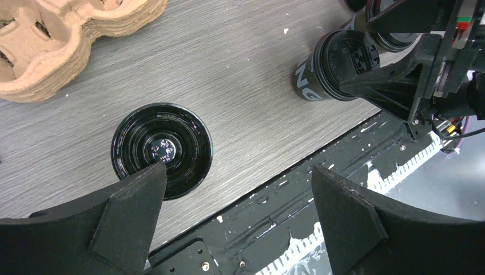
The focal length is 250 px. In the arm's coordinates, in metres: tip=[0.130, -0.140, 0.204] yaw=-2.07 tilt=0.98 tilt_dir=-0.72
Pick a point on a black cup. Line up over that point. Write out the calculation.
Black cup: pixel (344, 57)
Spot straight below the gripper: (207, 164)
Offset right in the picture ≈ 0.162 m
Offset up in the picture ≈ 0.126 m
Picture right, in the arm's axes = (cos(yaw), sin(yaw)) = (cos(-2.07), sin(-2.07)) = (-0.479, -0.878)
Picture up, in the arm's axes = (-sin(yaw), cos(yaw)) = (0.878, -0.479)
Move = offset right × picture right + offset up × picture up = 0.162 × (-0.479, -0.878) + 0.126 × (0.878, -0.479) = (0.033, -0.203) m
New position = tip + move = (0.130, -0.140) + (0.033, -0.203) = (0.163, -0.343) m
Length of the move = √(0.033² + (-0.203)²) = 0.206 m
Lined up to begin with (within 0.02 m)? 0.206 ≥ 0.02, so no
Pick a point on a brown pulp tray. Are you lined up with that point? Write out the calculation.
Brown pulp tray: pixel (51, 28)
Spot straight below the gripper: (207, 164)
Offset right in the picture ≈ -0.152 m
Offset up in the picture ≈ 0.134 m
Picture right, in the arm's axes = (cos(yaw), sin(yaw)) = (cos(-2.07), sin(-2.07)) = (-0.479, -0.878)
Picture up, in the arm's axes = (-sin(yaw), cos(yaw)) = (0.878, -0.479)
Move = offset right × picture right + offset up × picture up = -0.152 × (-0.479, -0.878) + 0.134 × (0.878, -0.479) = (0.190, 0.069) m
New position = tip + move = (0.130, -0.140) + (0.190, 0.069) = (0.320, -0.071) m
Length of the move = √(0.190² + 0.069²) = 0.202 m
Lined up (within 0.02 m)? 0.202 ≥ 0.02, so no
